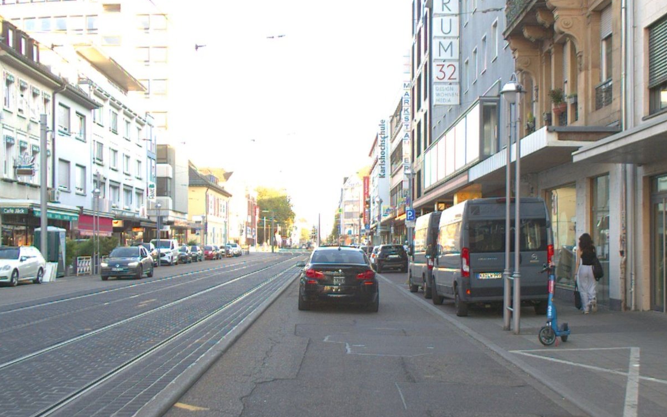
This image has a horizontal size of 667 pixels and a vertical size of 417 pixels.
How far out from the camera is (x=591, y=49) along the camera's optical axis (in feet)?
76.0

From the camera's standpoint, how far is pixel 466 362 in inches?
492

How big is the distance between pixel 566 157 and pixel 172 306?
418 inches

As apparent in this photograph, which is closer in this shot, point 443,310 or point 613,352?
point 613,352

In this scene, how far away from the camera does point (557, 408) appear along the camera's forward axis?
8.94 m

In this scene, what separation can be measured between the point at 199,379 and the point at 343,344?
4.72m

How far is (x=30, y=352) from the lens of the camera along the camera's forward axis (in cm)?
1222

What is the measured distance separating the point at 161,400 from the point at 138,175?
72295 millimetres

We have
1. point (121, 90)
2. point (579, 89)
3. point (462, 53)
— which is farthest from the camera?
point (121, 90)

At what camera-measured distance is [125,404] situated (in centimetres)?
821

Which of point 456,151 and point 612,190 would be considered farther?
point 456,151

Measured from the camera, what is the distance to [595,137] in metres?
20.4

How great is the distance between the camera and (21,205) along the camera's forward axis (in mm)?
44404

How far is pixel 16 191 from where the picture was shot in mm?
46812

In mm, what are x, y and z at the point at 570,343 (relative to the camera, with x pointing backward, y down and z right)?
(-14390, 2087, 3854)

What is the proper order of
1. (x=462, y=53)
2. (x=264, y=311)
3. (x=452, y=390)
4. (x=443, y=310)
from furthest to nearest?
(x=462, y=53) > (x=443, y=310) > (x=264, y=311) > (x=452, y=390)

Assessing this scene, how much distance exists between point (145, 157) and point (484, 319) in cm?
6475

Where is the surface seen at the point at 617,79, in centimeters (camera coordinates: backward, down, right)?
(-2064, -283, 658)

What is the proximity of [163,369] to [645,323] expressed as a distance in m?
9.98

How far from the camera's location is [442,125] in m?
52.7

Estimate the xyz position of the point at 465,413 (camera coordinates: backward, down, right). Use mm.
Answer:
(-8479, 1878, 1267)

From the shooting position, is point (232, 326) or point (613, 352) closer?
point (613, 352)

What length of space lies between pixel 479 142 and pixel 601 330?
19.4 meters
